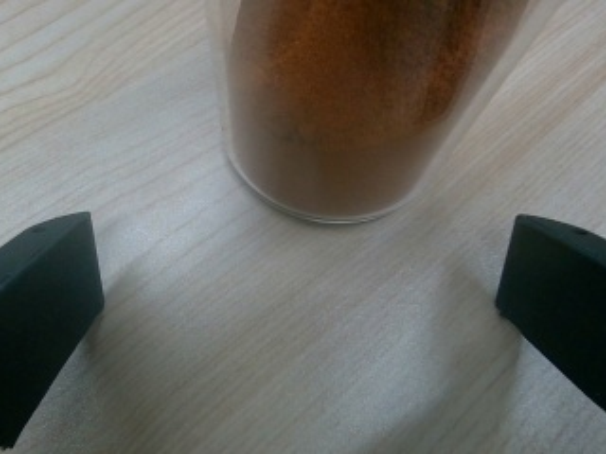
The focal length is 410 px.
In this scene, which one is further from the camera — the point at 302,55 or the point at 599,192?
the point at 599,192

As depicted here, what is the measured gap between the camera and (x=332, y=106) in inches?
3.07

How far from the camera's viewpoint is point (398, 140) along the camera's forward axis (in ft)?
0.284

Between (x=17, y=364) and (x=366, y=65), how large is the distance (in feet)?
0.235

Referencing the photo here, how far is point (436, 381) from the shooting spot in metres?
0.106

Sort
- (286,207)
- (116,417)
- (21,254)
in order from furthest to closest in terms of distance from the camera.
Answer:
(286,207) → (116,417) → (21,254)

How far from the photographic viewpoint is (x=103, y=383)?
0.320 feet

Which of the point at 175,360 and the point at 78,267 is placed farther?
the point at 175,360

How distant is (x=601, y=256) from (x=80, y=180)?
5.04 inches

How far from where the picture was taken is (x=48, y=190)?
0.385ft

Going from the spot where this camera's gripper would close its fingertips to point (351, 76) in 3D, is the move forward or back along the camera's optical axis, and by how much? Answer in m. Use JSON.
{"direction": "back", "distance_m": 0.041}

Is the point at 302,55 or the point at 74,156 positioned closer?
the point at 302,55

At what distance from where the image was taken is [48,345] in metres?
0.065

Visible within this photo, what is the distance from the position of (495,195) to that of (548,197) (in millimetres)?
16

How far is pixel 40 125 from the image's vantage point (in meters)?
0.126

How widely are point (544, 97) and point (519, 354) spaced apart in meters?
0.092

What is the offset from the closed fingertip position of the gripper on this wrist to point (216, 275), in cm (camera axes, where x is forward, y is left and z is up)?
(0.0, 2.3, -1.1)

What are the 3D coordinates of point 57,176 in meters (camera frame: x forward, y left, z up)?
(0.119, 0.075, 0.015)

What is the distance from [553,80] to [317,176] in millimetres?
109

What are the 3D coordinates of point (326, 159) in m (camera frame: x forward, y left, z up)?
(0.092, -0.005, 0.015)

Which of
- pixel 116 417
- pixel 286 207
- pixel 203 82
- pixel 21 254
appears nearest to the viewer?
pixel 21 254

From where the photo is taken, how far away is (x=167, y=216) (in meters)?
0.118

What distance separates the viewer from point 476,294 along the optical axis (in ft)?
0.385

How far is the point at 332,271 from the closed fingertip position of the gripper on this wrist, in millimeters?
14

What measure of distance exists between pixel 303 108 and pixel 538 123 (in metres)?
0.102

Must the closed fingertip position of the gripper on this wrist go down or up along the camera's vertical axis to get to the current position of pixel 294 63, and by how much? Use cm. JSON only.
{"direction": "up", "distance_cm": 3.1}

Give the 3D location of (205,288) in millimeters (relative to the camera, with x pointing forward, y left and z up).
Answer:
(110, 27, -17)
